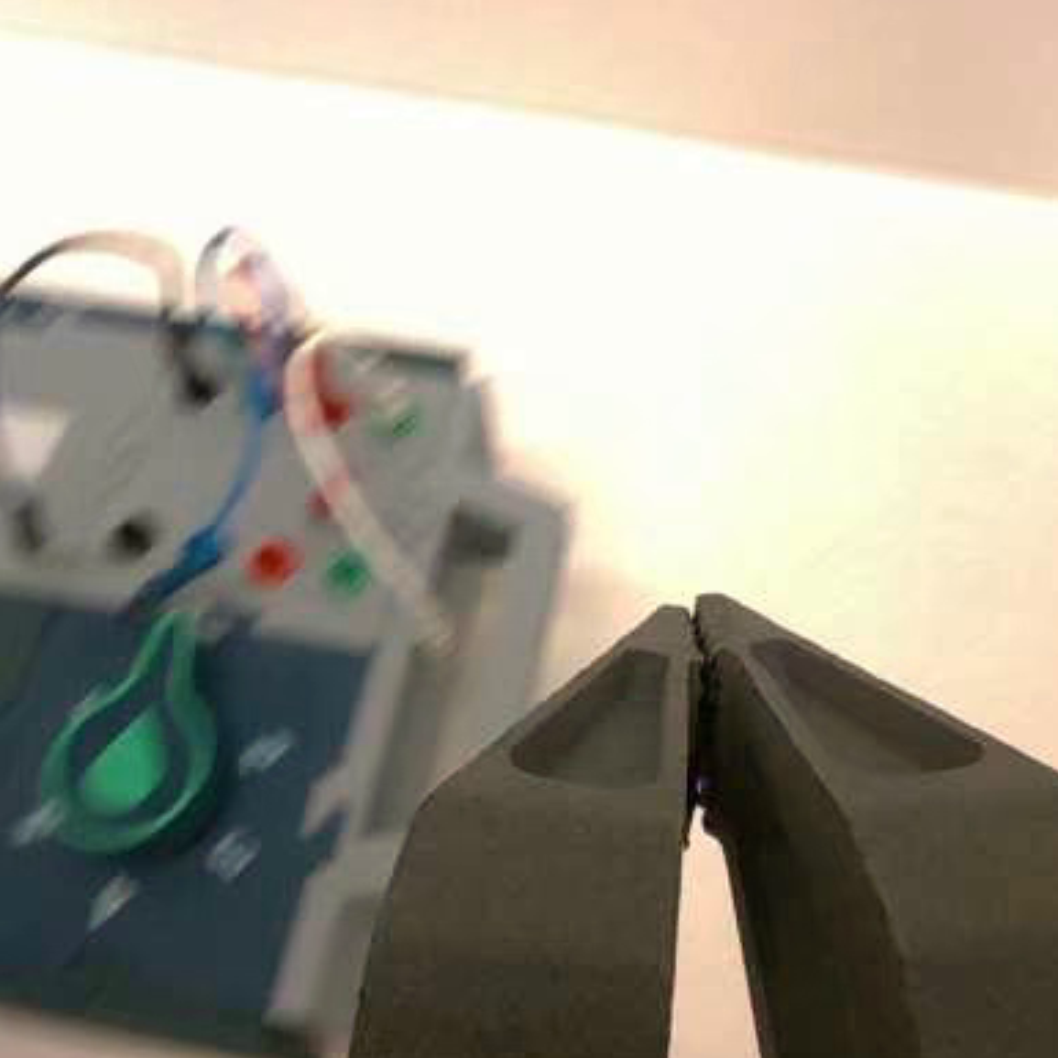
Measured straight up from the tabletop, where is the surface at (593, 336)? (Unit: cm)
Its height is 0.0 cm.

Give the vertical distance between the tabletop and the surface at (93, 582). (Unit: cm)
Its height is 8.0 cm.

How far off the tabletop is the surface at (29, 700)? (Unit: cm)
It's 8.0 cm up.

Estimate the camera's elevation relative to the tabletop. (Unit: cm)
The camera is at 40.7 cm.

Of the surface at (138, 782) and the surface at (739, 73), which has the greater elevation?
The surface at (138, 782) is higher.

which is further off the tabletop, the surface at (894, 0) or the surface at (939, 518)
It's the surface at (894, 0).

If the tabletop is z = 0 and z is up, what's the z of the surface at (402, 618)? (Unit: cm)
It's 8.3 cm up.

